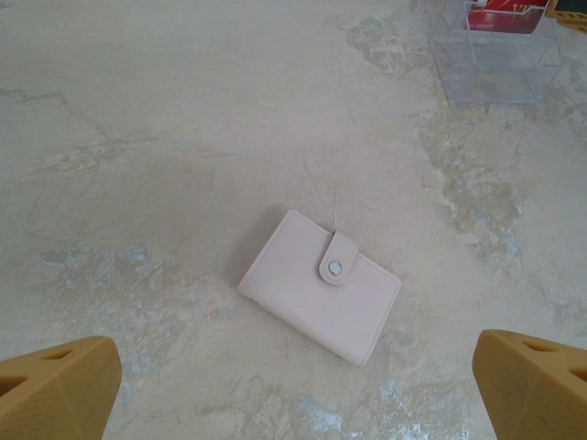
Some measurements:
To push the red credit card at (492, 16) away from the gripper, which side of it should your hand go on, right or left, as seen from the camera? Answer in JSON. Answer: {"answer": "left"}
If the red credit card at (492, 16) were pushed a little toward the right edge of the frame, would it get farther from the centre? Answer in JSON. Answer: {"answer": "yes"}
